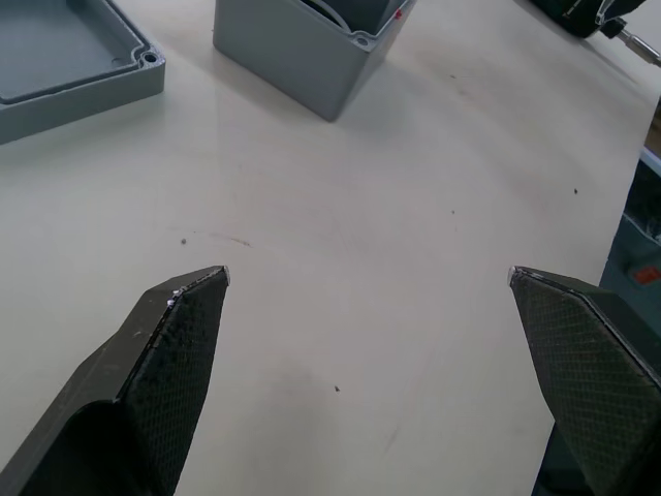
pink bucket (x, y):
Pink bucket not visible
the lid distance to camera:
171 millimetres
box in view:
Yep
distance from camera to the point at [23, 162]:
151 millimetres
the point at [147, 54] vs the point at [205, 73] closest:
The point at [147, 54]
